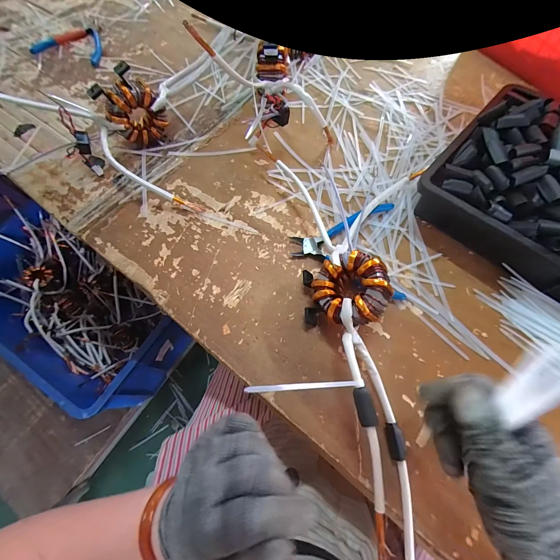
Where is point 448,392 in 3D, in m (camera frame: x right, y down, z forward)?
(0.124, 0.083, 0.209)

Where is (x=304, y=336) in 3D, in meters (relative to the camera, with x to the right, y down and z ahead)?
(0.029, 0.065, 0.328)

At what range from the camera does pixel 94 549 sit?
231 mm

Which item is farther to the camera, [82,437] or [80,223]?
[82,437]

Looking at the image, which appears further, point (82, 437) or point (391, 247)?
point (82, 437)

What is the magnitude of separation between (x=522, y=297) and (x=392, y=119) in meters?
0.323

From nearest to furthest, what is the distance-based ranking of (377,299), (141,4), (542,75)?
(377,299) < (542,75) < (141,4)

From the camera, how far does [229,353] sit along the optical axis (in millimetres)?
321

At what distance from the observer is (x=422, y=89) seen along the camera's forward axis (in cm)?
48.0

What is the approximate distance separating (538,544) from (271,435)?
282mm

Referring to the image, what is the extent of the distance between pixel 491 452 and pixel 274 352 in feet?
0.660

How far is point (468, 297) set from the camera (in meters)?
0.339

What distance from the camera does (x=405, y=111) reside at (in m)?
0.463

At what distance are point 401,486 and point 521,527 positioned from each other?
109mm

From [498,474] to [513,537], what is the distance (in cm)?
3.5

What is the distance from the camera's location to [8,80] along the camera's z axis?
1.717ft

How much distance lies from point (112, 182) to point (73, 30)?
45.3 centimetres

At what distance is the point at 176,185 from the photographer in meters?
0.417

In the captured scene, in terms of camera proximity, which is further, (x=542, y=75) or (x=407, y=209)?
(x=542, y=75)

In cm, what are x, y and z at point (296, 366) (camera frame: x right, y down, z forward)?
(1.8, 9.6, 31.5)

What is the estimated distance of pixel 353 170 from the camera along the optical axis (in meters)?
0.417

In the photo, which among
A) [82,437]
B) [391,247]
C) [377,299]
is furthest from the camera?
[82,437]

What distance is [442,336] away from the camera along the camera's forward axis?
32.1 centimetres
